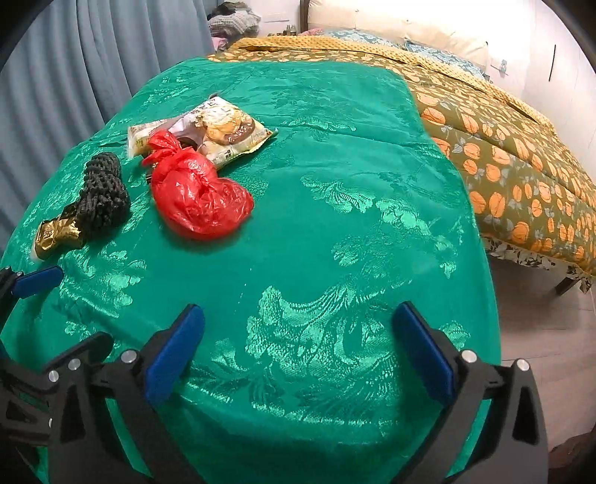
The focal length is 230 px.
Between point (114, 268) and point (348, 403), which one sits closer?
point (348, 403)

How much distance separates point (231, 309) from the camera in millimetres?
109

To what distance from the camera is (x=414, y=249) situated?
127mm

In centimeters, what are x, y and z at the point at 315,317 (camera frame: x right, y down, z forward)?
(0.8, 3.5, 10.7)

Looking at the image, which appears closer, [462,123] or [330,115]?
[330,115]

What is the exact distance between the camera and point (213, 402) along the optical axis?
0.081m

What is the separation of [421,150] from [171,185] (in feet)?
0.741

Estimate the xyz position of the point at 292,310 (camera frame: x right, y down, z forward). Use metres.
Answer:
(-0.003, 0.032, 0.110)

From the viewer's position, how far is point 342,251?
0.424ft

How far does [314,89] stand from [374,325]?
0.361 m

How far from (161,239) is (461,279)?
0.195 m

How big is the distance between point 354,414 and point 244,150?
0.649 ft

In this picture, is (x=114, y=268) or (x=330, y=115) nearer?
(x=114, y=268)

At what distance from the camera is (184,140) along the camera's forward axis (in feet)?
0.529

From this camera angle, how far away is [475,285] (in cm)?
10.8

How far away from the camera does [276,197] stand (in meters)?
0.157

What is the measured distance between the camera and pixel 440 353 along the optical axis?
0.067 meters
